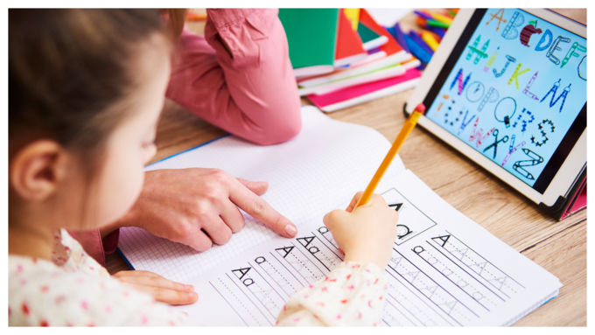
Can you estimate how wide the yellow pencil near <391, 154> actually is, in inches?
0.2 inches.
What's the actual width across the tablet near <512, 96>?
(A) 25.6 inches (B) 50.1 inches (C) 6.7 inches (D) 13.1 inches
C
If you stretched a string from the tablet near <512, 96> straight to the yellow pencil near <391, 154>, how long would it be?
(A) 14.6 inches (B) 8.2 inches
B
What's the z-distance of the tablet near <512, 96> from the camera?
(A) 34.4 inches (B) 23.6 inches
B
